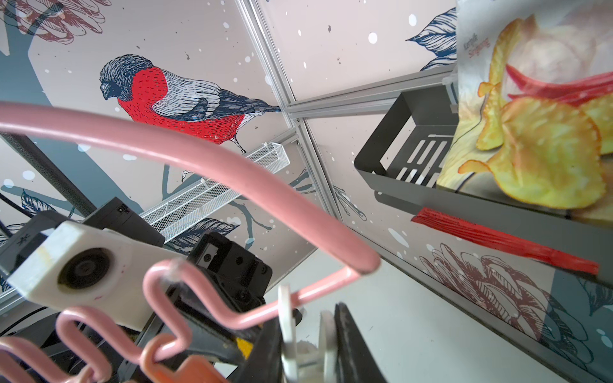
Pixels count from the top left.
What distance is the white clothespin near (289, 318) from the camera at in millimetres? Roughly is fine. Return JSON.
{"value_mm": 73}

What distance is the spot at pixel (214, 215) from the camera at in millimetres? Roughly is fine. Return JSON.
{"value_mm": 618}

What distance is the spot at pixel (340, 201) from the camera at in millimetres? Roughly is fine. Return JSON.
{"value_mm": 749}

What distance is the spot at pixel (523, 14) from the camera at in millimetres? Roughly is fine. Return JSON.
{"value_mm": 121}

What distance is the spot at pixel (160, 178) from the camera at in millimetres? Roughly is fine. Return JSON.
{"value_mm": 536}

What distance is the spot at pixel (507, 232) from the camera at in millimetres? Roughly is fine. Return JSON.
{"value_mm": 154}

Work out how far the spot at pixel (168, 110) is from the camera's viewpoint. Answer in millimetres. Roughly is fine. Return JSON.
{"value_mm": 515}

